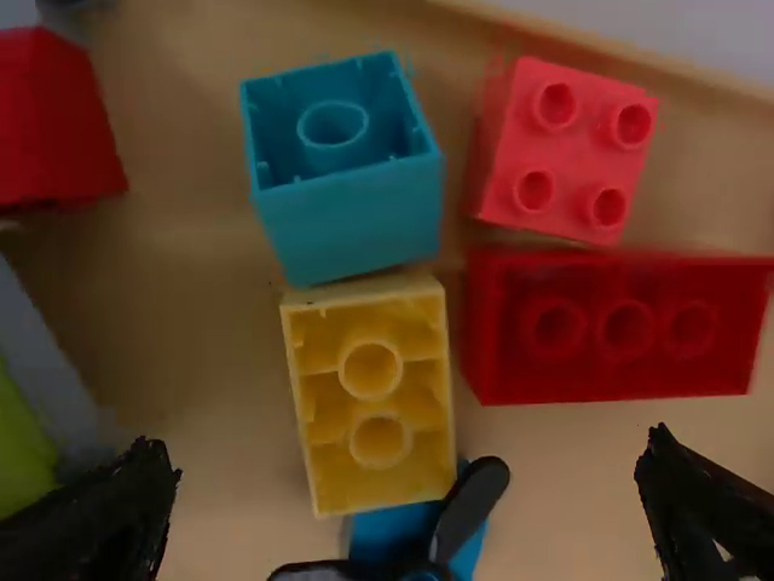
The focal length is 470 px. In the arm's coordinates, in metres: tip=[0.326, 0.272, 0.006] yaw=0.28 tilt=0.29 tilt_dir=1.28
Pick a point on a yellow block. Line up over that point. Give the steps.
Yellow block: at (369, 392)
Spot straight below the gripper: (392, 440)
Gap right in the picture ≈ -0.005 m
Gap up in the picture ≈ 0.012 m
Picture right, in the arm's axes = (cos(yaw), sin(yaw)) = (cos(0.28), sin(0.28)) = (0.961, 0.276)
Picture up, in the arm's axes = (-sin(yaw), cos(yaw)) = (-0.276, 0.961)
Move = gap right × picture right + gap up × picture up = -0.005 × (0.961, 0.276) + 0.012 × (-0.276, 0.961) = (-0.008, 0.010) m
New position = tip + move = (0.326, 0.272) + (-0.008, 0.010) = (0.318, 0.282) m
Length of the move = √((-0.008)² + 0.010²) = 0.013 m
Lined up already (within 0.02 m)? 0.013 < 0.02, so yes
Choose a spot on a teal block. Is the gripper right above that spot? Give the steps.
Teal block: at (344, 206)
Spot straight below the gripper: (392, 440)
Gap right in the picture ≈ -0.009 m
Gap up in the picture ≈ 0.052 m
Picture right, in the arm's axes = (cos(yaw), sin(yaw)) = (cos(0.28), sin(0.28)) = (0.961, 0.276)
Picture up, in the arm's axes = (-sin(yaw), cos(yaw)) = (-0.276, 0.961)
Move = gap right × picture right + gap up × picture up = -0.009 × (0.961, 0.276) + 0.052 × (-0.276, 0.961) = (-0.023, 0.047) m
New position = tip + move = (0.326, 0.272) + (-0.023, 0.047) = (0.303, 0.319) m
Length of the move = √((-0.023)² + 0.047²) = 0.052 m
Lined up (within 0.02 m)? 0.052 ≥ 0.02, so no
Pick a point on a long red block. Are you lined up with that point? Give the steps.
Long red block: at (618, 328)
Spot straight below the gripper: (392, 440)
Gap right in the picture ≈ 0.053 m
Gap up in the picture ≈ 0.022 m
Picture right, in the arm's axes = (cos(yaw), sin(yaw)) = (cos(0.28), sin(0.28)) = (0.961, 0.276)
Picture up, in the arm's axes = (-sin(yaw), cos(yaw)) = (-0.276, 0.961)
Move = gap right × picture right + gap up × picture up = 0.053 × (0.961, 0.276) + 0.022 × (-0.276, 0.961) = (0.045, 0.036) m
New position = tip + move = (0.326, 0.272) + (0.045, 0.036) = (0.371, 0.308) m
Length of the move = √(0.045² + 0.036²) = 0.058 m
Lined up (within 0.02 m)? 0.058 ≥ 0.02, so no
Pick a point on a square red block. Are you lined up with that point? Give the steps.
Square red block: at (565, 153)
Spot straight below the gripper: (392, 440)
Gap right in the picture ≈ 0.036 m
Gap up in the picture ≈ 0.061 m
Picture right, in the arm's axes = (cos(yaw), sin(yaw)) = (cos(0.28), sin(0.28)) = (0.961, 0.276)
Picture up, in the arm's axes = (-sin(yaw), cos(yaw)) = (-0.276, 0.961)
Move = gap right × picture right + gap up × picture up = 0.036 × (0.961, 0.276) + 0.061 × (-0.276, 0.961) = (0.018, 0.069) m
New position = tip + move = (0.326, 0.272) + (0.018, 0.069) = (0.344, 0.341) m
Length of the move = √(0.018² + 0.069²) = 0.071 m
Lined up (within 0.02 m)? 0.071 ≥ 0.02, so no
